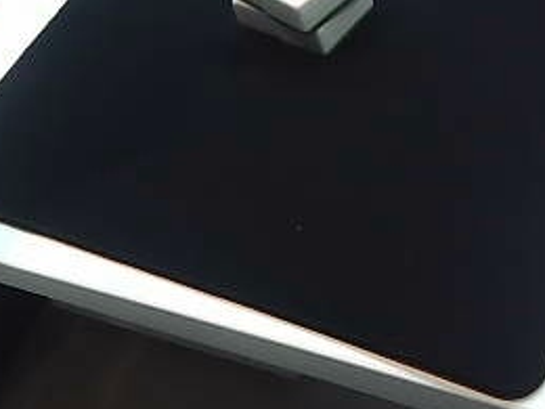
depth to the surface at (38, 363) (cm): 136
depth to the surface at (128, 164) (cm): 51
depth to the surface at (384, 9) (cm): 53
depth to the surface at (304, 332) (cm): 42
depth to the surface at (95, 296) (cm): 47
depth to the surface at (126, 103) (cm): 54
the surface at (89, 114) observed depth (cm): 54
